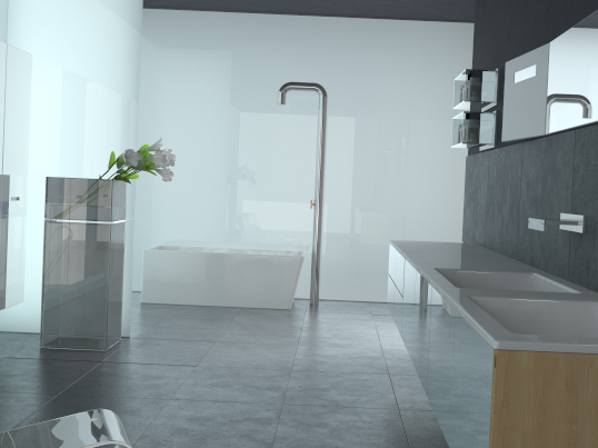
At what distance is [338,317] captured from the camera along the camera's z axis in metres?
11.5

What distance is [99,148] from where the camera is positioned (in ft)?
30.7

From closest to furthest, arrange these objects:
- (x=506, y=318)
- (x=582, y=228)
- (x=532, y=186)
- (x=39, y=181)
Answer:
1. (x=506, y=318)
2. (x=582, y=228)
3. (x=532, y=186)
4. (x=39, y=181)

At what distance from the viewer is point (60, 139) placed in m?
9.37

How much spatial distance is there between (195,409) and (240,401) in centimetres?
40

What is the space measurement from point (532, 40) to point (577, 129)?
1535 millimetres

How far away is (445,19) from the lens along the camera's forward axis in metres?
12.9

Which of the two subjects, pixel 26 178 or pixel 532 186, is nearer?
pixel 532 186

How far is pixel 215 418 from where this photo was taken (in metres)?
6.33

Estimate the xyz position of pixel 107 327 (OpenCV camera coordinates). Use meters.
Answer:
(-1.66, 0.90, 8.62)

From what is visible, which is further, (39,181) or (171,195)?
(171,195)

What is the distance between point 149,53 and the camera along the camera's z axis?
1315 cm

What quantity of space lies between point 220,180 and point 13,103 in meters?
4.96

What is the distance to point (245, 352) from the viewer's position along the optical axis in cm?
883

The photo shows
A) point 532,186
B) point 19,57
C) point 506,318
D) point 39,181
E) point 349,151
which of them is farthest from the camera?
point 349,151

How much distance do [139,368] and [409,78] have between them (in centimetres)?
656

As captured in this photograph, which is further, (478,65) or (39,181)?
(39,181)

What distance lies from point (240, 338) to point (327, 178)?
3.99m

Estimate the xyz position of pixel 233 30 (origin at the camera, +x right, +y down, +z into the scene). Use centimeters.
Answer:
(-86, -257, 1309)

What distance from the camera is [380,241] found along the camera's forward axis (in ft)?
43.0

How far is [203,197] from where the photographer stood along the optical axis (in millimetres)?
13185

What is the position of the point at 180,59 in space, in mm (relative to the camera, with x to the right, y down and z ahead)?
(-1569, -2185, 13133)

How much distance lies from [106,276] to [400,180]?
18.1ft
